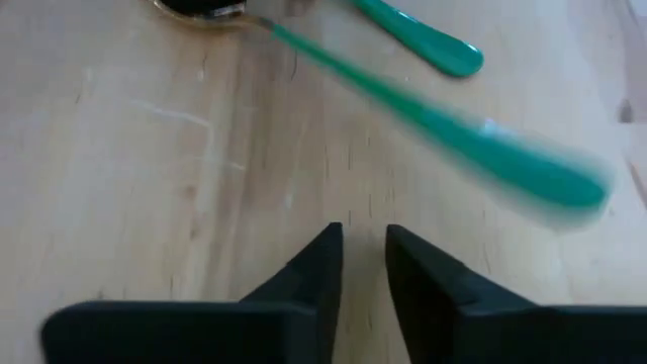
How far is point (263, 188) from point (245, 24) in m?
0.08

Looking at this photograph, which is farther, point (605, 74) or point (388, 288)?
point (605, 74)

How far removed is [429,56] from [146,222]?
5.26 inches

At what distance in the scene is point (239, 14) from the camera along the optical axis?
0.15 meters

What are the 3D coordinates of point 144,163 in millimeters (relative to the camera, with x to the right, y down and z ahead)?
(-64, -8, 114)

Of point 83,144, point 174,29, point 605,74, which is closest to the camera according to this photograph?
point 83,144

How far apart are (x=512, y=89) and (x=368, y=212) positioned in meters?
0.10

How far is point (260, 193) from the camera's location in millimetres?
115

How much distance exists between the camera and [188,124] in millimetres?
122

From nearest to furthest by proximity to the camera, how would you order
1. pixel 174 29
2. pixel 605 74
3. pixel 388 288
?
pixel 388 288, pixel 174 29, pixel 605 74

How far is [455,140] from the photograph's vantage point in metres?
0.14

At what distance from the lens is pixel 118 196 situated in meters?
0.11

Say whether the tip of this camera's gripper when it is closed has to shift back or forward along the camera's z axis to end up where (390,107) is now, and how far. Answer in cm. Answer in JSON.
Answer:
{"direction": "forward", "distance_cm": 2.8}

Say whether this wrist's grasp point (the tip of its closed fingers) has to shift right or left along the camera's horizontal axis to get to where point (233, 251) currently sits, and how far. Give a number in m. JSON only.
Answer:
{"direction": "left", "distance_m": 0.041}

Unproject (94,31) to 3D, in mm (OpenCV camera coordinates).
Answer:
(-95, -63, 132)

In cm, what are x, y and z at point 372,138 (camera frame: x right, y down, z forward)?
(1.8, -1.9, 13.0)

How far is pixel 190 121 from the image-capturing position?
12.2 centimetres

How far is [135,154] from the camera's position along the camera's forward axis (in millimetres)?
115

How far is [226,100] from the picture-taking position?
128 mm

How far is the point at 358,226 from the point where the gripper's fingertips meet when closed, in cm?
0.7

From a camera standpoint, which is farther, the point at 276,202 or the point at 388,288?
the point at 276,202

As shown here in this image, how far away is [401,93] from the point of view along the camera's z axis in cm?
14.1

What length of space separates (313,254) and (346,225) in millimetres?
37

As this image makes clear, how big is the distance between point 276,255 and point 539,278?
95 mm

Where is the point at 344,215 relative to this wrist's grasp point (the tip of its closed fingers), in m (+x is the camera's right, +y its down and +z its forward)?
(-0.004, -0.008, 0.007)

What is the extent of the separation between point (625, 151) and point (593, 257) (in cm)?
5.8
